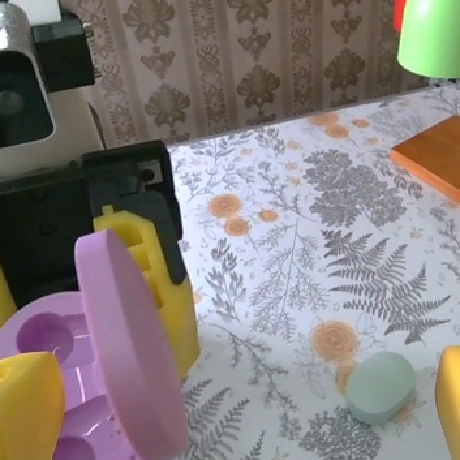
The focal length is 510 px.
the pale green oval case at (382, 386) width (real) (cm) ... 6.1
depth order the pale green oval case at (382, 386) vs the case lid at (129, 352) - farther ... pale green oval case
